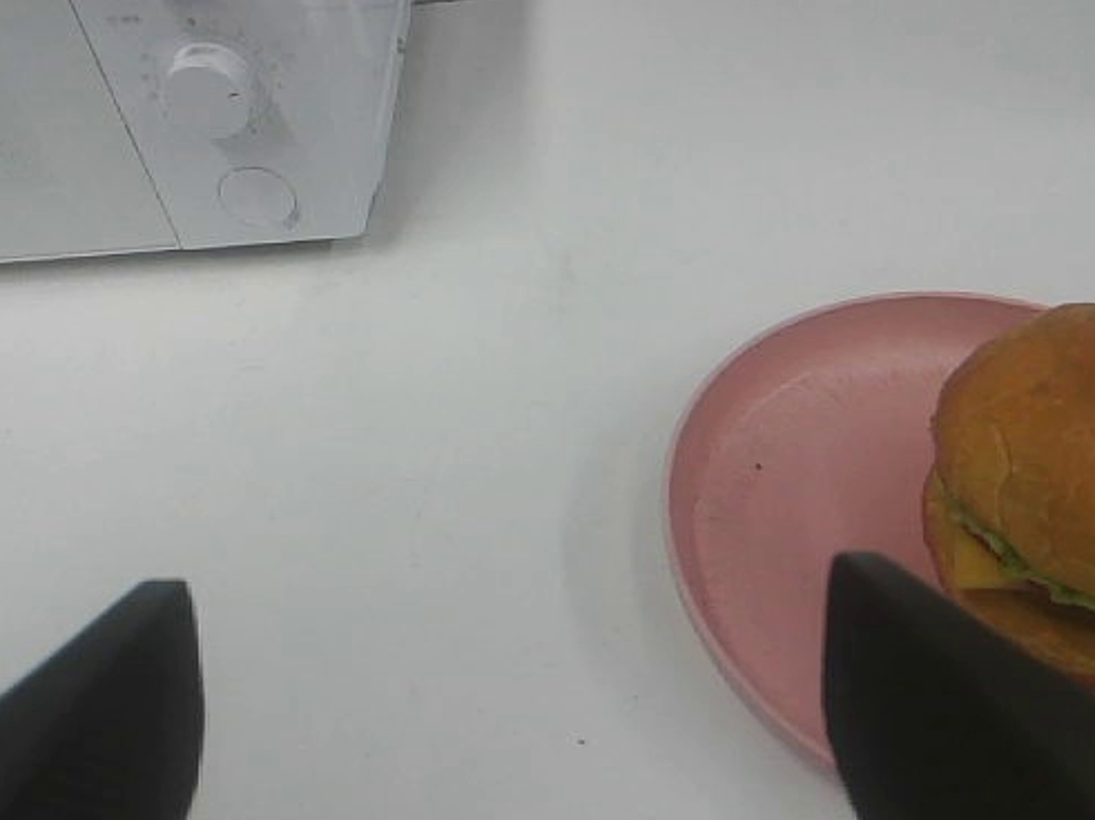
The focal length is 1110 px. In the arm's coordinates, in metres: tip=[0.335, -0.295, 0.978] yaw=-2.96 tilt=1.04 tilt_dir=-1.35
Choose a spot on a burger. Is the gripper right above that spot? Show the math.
Burger: at (1087, 484)
Where the gripper would land: below the picture
Error right in the picture: about 0.157 m
Error up in the picture: about 0.113 m
Picture right, in the arm's axes = (cos(yaw), sin(yaw)) = (cos(-2.96), sin(-2.96)) = (-0.984, -0.181)
Picture up, in the arm's axes = (-sin(yaw), cos(yaw)) = (0.181, -0.984)
Move = error right * picture right + error up * picture up = 0.157 * (-0.984, -0.181) + 0.113 * (0.181, -0.984) = (-0.134, -0.140) m
New position = tip + move = (0.335, -0.295) + (-0.134, -0.140) = (0.201, -0.435) m
Distance to move = sqrt((-0.134)^2 + (-0.140)^2) = 0.194 m
Lined up (within 0.02 m)? 0.194 >= 0.02, so no
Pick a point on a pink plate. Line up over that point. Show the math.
Pink plate: at (786, 471)
Where the gripper would land: below the picture
Error right in the picture: about 0.099 m
Error up in the picture: about 0.176 m
Picture right, in the arm's axes = (cos(yaw), sin(yaw)) = (cos(-2.96), sin(-2.96)) = (-0.984, -0.181)
Picture up, in the arm's axes = (-sin(yaw), cos(yaw)) = (0.181, -0.984)
Move = error right * picture right + error up * picture up = 0.099 * (-0.984, -0.181) + 0.176 * (0.181, -0.984) = (-0.066, -0.191) m
New position = tip + move = (0.335, -0.295) + (-0.066, -0.191) = (0.269, -0.486) m
Distance to move = sqrt((-0.066)^2 + (-0.191)^2) = 0.202 m
Already lined up (within 0.02 m)? 0.202 >= 0.02, so no
